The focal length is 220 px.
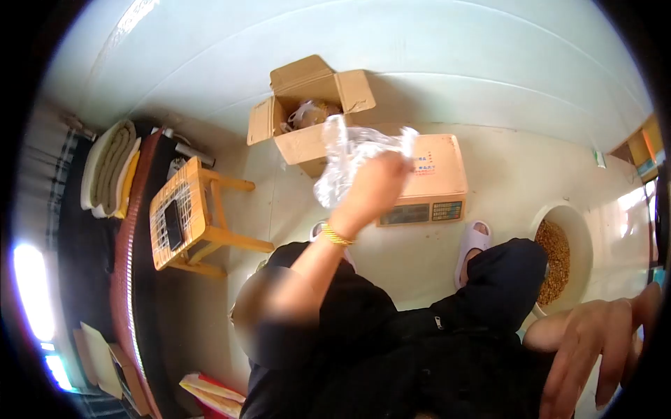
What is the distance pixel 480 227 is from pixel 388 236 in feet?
1.15

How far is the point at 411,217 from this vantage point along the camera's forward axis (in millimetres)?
724

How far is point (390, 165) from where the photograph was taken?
28.4 cm

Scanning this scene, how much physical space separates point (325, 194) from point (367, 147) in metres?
0.12

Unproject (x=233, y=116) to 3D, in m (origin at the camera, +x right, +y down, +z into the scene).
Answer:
(-0.562, -0.510, 0.926)

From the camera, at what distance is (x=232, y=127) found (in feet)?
3.07

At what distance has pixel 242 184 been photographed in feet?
2.90

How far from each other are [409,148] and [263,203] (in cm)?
78.1

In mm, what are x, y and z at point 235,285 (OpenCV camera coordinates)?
(-506, 330, 893)

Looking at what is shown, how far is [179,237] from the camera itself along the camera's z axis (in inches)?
20.64

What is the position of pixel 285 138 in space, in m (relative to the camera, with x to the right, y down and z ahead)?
(-0.164, -0.221, 0.576)

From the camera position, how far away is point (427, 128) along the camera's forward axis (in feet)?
2.66

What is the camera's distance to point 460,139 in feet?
2.54

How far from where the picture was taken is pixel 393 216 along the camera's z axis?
0.73 meters

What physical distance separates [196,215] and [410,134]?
1.961 feet

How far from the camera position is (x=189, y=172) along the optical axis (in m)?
0.58
